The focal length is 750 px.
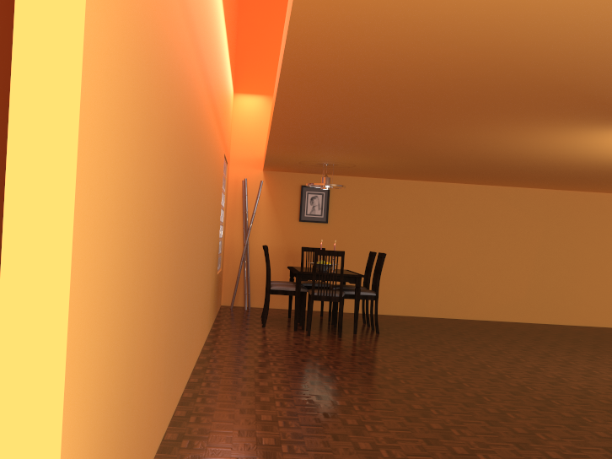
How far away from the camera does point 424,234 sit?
9500mm

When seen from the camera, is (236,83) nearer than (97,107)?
No

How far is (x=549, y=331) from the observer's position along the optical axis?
8715 mm

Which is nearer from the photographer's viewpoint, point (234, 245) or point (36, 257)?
point (36, 257)

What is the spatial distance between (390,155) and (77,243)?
19.1ft

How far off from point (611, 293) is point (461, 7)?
7969 mm

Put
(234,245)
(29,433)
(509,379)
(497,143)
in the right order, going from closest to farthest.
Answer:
(29,433)
(509,379)
(497,143)
(234,245)

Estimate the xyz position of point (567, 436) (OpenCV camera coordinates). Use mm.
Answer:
(1275, 1009, 3650)

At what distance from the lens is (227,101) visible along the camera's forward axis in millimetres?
7569

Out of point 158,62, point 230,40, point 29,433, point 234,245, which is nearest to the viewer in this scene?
point 29,433

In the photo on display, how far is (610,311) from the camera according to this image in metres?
9.67

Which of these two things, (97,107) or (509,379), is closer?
(97,107)

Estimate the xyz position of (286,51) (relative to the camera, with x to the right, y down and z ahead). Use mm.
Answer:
(-90, -796, 3367)

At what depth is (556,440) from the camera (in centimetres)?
357

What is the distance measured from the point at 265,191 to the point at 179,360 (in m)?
5.75

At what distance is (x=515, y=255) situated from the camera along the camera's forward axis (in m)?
9.58

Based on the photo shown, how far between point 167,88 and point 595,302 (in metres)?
8.31

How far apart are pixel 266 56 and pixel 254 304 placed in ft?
10.1

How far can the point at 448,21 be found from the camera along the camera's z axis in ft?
9.20

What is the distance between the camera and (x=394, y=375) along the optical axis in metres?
5.07

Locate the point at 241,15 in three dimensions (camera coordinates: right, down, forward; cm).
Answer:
(-80, -265, 936)

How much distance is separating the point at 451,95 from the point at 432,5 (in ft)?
5.10

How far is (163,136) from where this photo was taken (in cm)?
260
